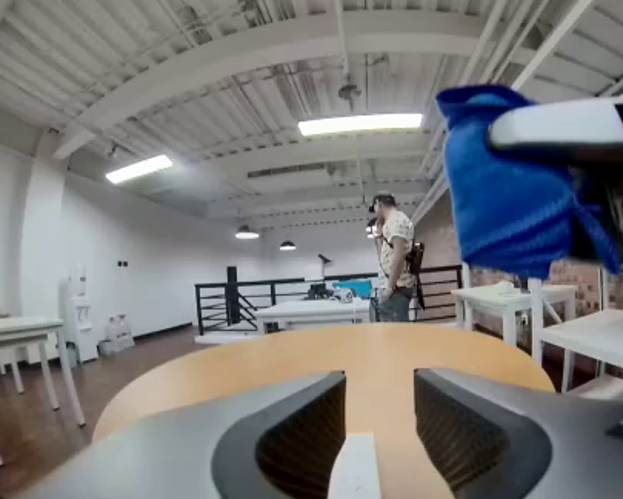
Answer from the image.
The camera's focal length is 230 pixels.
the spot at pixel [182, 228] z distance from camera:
449.3 centimeters
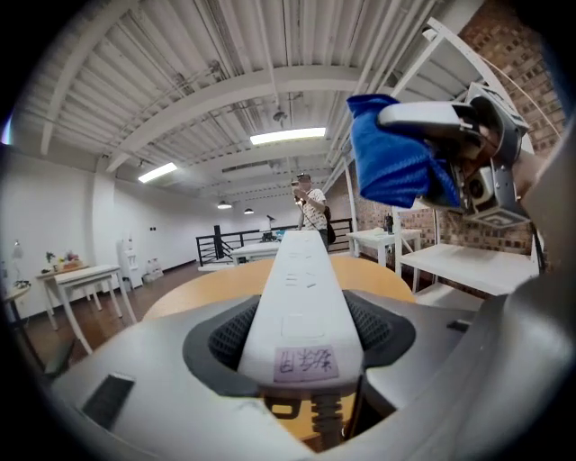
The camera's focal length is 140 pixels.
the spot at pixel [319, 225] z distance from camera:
162.7 centimeters
